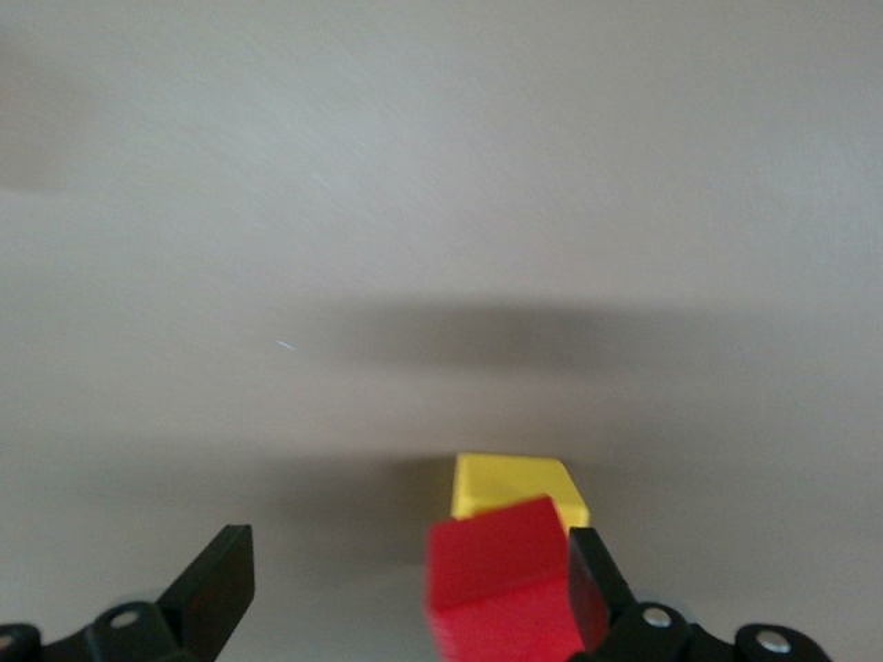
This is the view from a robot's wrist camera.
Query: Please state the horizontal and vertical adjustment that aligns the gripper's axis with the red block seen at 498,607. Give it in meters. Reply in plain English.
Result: 0.027 m to the right and 0.026 m down to line up with the red block seen at 498,607.
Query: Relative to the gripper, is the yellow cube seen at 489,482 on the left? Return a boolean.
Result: false
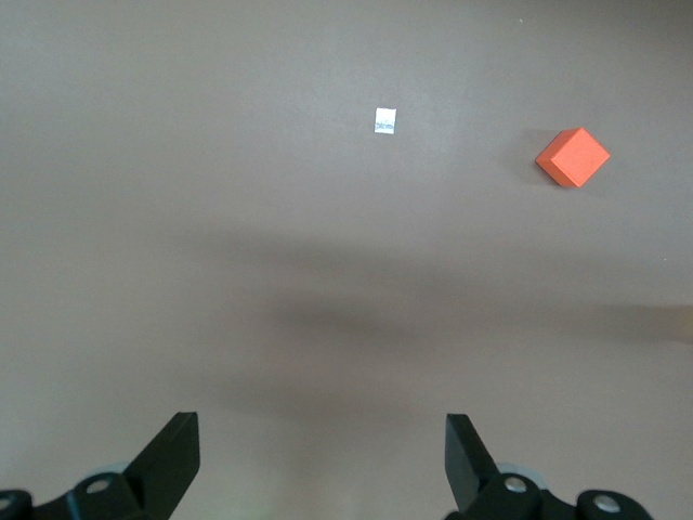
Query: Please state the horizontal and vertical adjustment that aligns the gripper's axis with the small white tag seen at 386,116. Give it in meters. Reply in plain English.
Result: 0.055 m to the right and 0.215 m up to line up with the small white tag seen at 386,116.
